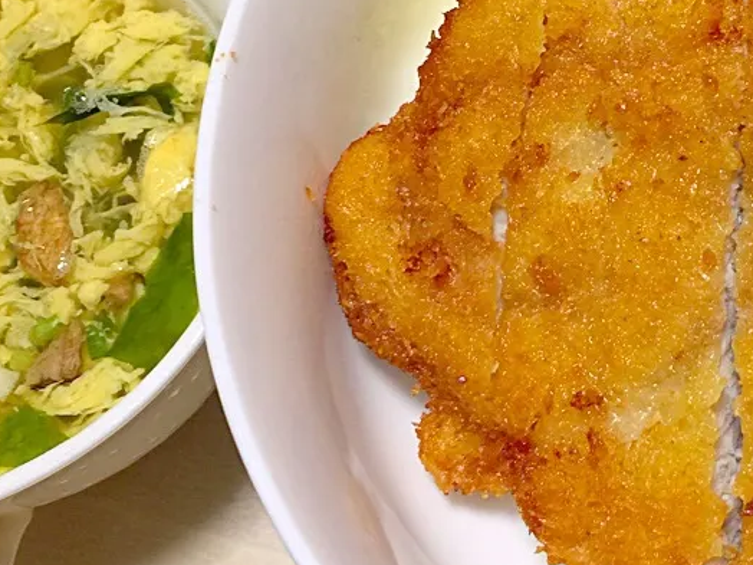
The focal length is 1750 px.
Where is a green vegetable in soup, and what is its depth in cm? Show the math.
Pixel: (161, 302)
Endpoints: (135, 365), (191, 214)
Apparent span = √((191 - 135)² + (365 - 214)²) = 161 px
Actual span ≈ 3.0 cm
Distance from the camera = focal length × actual span / apparent span = 1750 × 3.0 / 161 = 32.6 cm
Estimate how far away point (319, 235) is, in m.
0.316
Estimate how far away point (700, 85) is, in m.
0.298
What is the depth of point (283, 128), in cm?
31.0
